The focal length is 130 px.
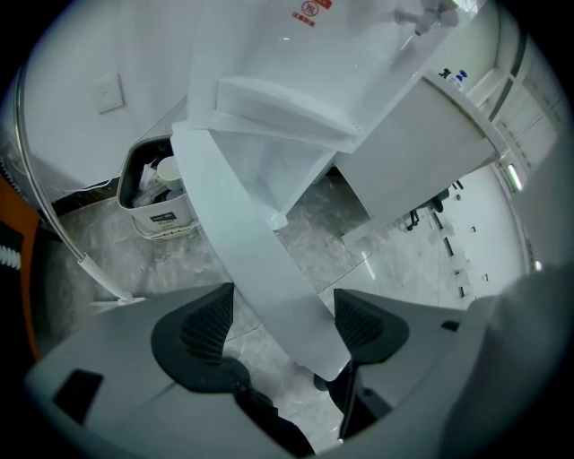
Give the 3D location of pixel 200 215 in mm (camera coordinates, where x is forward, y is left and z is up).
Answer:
(86, 61, 9)

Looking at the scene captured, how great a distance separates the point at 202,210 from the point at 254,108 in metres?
0.11

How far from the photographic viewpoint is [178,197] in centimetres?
24.4

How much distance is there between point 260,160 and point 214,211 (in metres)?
0.42

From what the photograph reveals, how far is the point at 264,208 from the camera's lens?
49.7 cm

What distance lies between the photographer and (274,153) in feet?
1.38

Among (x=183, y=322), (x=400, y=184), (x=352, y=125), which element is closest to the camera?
(x=183, y=322)

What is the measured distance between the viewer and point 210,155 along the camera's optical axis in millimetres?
98

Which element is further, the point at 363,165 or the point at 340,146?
the point at 363,165

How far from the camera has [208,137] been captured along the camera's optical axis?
4.80 inches

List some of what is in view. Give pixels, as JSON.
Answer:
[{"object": "small bin", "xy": [160, 202]}]

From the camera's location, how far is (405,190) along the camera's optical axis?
16.29 inches

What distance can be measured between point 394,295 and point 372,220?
60.7 centimetres

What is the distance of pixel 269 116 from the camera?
11.9cm

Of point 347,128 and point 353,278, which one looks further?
point 353,278

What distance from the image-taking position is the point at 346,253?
677mm

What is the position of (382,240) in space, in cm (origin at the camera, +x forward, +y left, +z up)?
(89.3, -71.6, -9.7)

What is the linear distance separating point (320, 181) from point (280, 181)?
49.5cm
